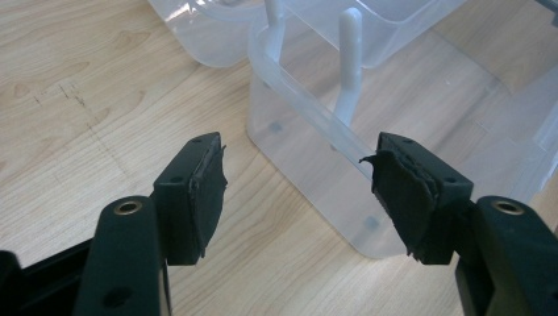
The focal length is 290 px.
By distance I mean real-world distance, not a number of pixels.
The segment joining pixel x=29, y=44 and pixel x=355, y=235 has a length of 34 centimetres.
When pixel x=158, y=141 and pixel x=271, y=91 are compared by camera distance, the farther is pixel x=158, y=141.
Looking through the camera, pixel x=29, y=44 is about 27 centimetres away.
